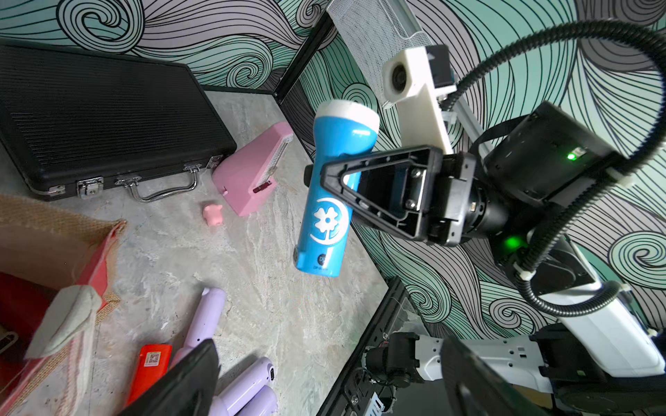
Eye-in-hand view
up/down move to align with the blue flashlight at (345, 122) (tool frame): up: 2.6 in
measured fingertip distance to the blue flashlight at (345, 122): 5.0 in
